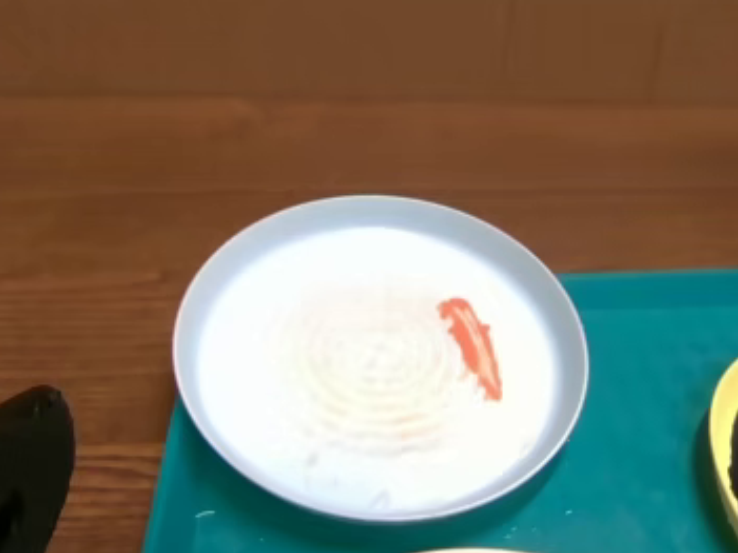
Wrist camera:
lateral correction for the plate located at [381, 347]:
1.1cm left.
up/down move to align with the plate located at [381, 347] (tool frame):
14.0cm down.
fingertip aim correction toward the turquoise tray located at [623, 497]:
8.9cm right; 16.2cm down.
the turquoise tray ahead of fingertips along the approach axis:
12.0cm.
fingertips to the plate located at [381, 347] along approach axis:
18.5cm.
